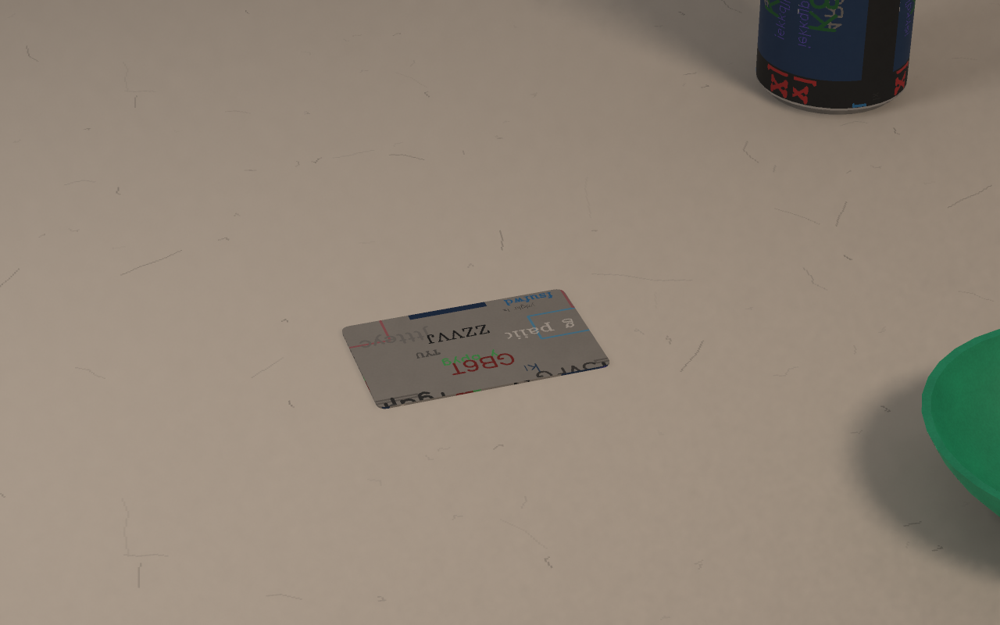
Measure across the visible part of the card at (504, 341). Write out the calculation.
True size ~ 8.5 cm
Edges: (360, 368), (587, 327)
Apparent size = sqrt((587 - 360)**2 + (368 - 327)**2) = 231 px
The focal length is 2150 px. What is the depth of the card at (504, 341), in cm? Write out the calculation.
Depth = focal length * true size / apparent size = 2150 * 8.5 / 231 = 79.1 cm
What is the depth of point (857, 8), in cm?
89.7
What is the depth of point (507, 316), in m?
0.79
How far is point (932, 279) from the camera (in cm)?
81.5
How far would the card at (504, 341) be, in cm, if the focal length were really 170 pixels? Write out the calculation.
Depth = focal length * true size / apparent size = 170 * 8.5 / 231 = 6.3 cm
